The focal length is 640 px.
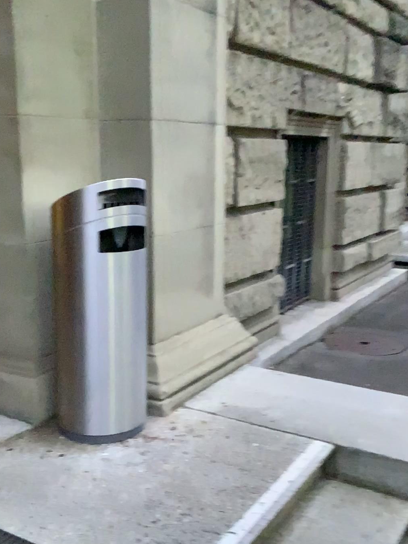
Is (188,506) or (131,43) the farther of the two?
(131,43)

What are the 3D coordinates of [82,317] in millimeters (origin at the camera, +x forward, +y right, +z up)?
(2447, -462, -173)

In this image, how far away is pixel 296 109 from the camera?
4789mm

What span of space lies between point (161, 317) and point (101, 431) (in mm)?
610

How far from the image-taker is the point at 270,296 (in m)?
4.84

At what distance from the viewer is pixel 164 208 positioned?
9.46ft

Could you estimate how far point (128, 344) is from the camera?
2.55 meters

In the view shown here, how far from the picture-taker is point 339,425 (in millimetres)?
2740

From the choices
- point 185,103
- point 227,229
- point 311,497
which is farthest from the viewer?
point 227,229

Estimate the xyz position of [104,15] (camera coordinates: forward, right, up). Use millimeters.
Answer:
(2800, -433, 1110)

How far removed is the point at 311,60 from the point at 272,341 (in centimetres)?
219

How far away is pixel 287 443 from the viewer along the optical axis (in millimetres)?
2603

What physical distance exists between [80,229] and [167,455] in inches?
36.7

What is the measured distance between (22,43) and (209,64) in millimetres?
963

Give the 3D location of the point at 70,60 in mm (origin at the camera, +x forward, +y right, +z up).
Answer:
(2707, -558, 884)

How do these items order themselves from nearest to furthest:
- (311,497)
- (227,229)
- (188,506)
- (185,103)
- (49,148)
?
1. (188,506)
2. (311,497)
3. (49,148)
4. (185,103)
5. (227,229)

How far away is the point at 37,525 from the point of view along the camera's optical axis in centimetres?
198

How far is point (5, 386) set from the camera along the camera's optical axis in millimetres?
2766

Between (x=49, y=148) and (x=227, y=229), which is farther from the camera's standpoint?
(x=227, y=229)

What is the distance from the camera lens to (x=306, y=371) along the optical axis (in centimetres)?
458

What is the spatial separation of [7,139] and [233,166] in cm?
177

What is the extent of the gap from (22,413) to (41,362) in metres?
0.23

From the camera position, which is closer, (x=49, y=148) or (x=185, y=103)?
(x=49, y=148)
